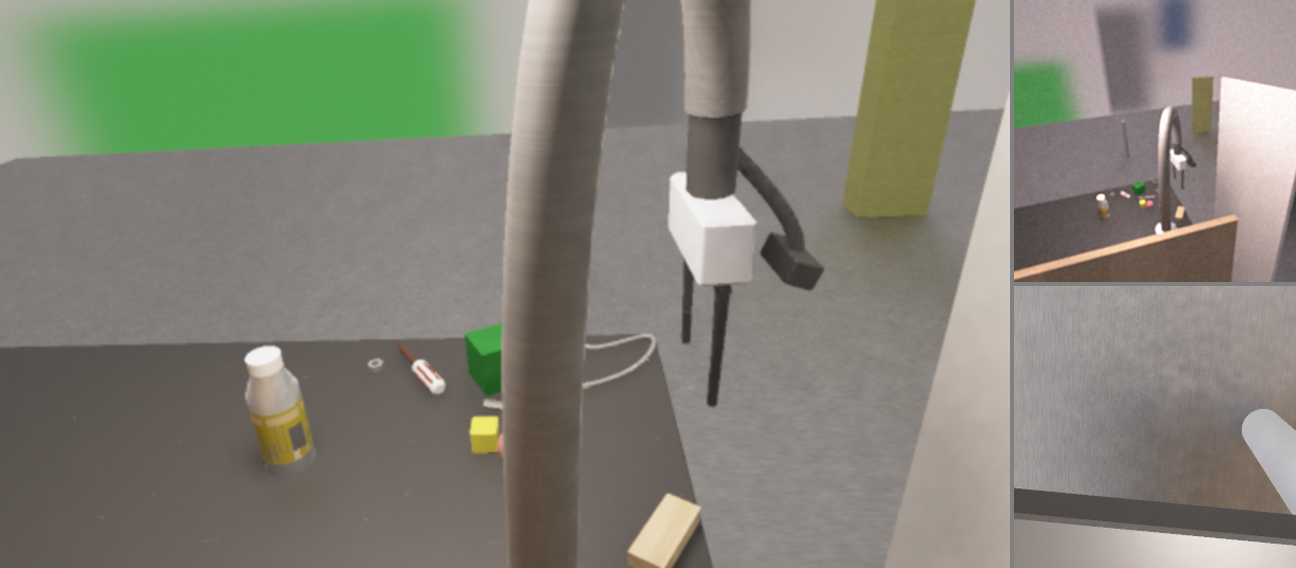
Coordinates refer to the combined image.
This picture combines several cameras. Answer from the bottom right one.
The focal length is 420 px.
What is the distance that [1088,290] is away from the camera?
0.885 metres

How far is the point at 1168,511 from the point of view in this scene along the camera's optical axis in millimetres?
194

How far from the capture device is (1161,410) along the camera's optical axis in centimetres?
94.1

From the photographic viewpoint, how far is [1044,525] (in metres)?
0.178

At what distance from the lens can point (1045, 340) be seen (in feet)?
2.991

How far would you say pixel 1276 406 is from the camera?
931 mm

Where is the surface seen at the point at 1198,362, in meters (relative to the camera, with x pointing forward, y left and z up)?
(0.914, -0.095, 0.135)

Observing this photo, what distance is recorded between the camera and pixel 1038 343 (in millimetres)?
914

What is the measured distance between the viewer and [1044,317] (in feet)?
2.954

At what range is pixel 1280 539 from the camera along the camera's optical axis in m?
0.178
